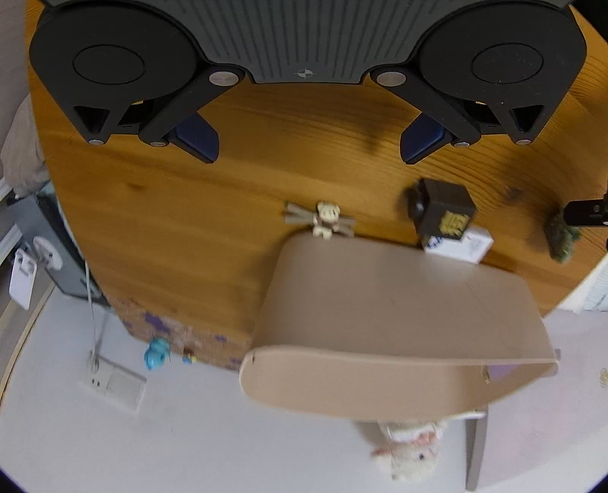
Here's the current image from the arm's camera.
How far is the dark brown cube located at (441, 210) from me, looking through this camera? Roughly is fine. approximately 0.18 metres
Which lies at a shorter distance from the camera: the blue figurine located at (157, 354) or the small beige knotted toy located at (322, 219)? the small beige knotted toy
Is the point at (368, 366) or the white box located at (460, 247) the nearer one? the white box located at (460, 247)
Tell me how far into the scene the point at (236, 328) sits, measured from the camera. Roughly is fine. approximately 0.41 metres
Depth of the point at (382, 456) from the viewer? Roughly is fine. approximately 0.40 metres
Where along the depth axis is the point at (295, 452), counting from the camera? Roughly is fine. approximately 0.46 metres
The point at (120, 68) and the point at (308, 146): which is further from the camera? the point at (308, 146)
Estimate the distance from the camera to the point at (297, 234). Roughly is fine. approximately 0.24 metres
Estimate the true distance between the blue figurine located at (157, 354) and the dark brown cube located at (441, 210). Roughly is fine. approximately 0.57 metres
